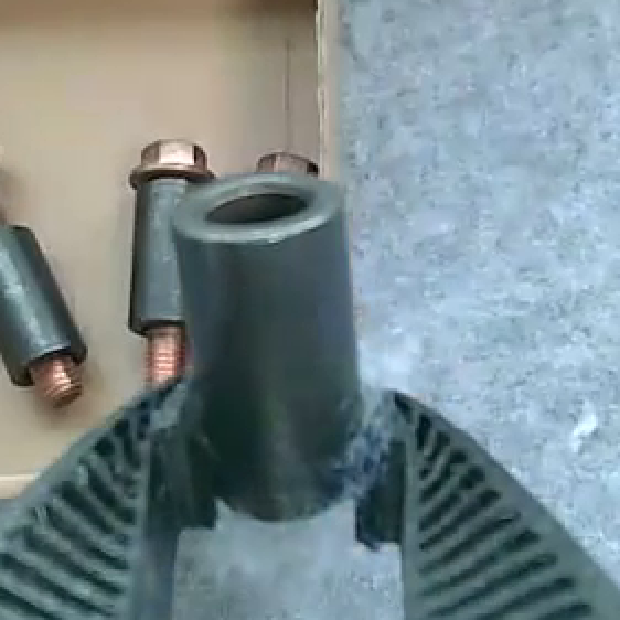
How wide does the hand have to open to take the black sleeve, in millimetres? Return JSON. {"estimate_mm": 18}
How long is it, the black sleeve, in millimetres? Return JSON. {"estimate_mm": 39}
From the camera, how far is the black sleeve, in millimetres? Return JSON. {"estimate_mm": 101}
